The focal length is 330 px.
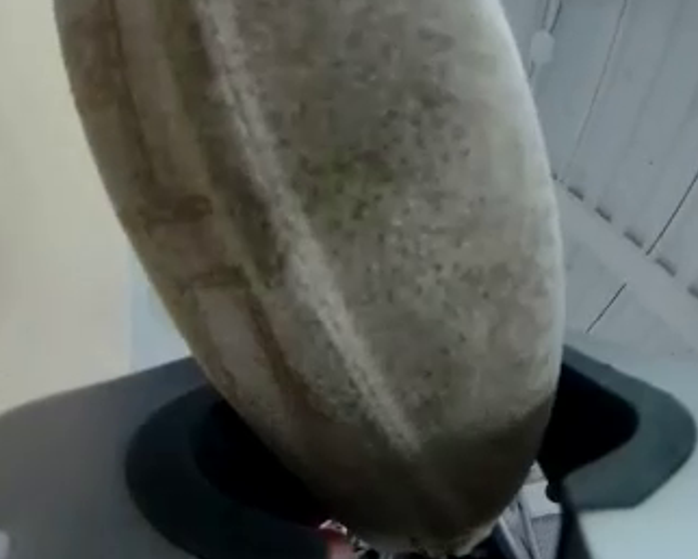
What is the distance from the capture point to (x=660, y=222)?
1.288 metres

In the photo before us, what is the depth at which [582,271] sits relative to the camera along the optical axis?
1.951m

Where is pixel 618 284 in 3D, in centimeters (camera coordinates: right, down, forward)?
(165.9, 14.5, 167.9)

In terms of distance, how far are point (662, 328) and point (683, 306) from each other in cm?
25.9

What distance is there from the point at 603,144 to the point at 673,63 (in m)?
0.641

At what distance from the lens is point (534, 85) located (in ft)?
5.852

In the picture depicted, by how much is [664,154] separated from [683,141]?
134 mm

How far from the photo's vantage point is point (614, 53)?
1111 millimetres

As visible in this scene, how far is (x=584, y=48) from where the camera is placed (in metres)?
1.274

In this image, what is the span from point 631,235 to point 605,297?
1.634 ft

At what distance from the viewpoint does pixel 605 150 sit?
1.458m

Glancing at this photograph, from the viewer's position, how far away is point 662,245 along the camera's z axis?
4.351 ft

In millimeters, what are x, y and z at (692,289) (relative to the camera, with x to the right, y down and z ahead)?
(1773, 205, 1216)

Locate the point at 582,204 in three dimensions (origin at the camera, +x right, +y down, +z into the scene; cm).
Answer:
(148.8, -40.3, 173.5)

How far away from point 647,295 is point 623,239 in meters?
0.374

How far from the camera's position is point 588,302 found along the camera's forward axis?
6.515 feet

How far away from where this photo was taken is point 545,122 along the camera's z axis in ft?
6.003
